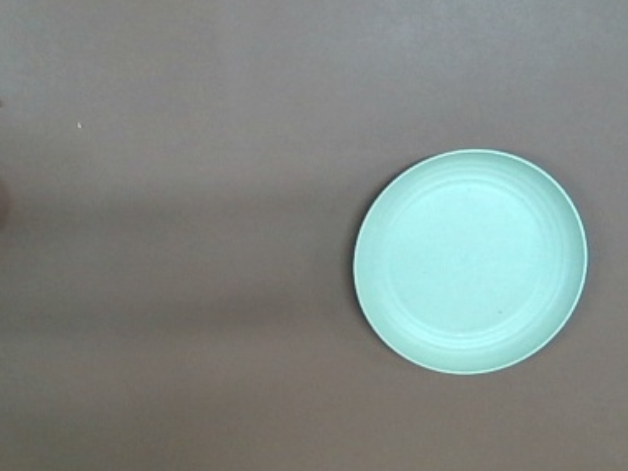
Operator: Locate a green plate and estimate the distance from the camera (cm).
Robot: x=469, y=261, 63 centimetres
